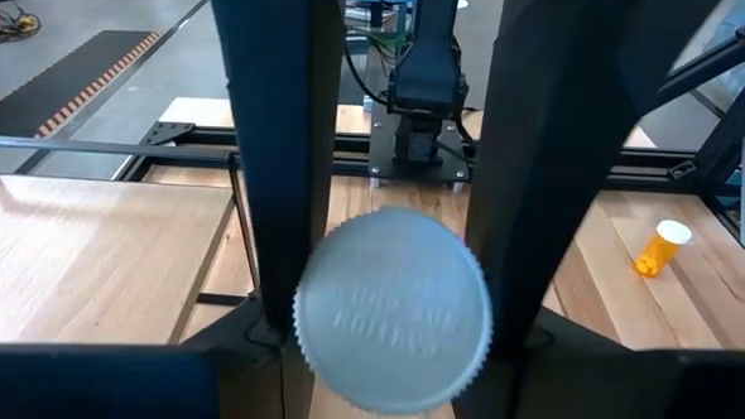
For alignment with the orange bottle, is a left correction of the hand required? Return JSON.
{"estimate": false}

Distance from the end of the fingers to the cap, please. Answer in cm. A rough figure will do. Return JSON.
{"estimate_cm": 5}

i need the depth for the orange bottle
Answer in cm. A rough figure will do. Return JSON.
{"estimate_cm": 40}

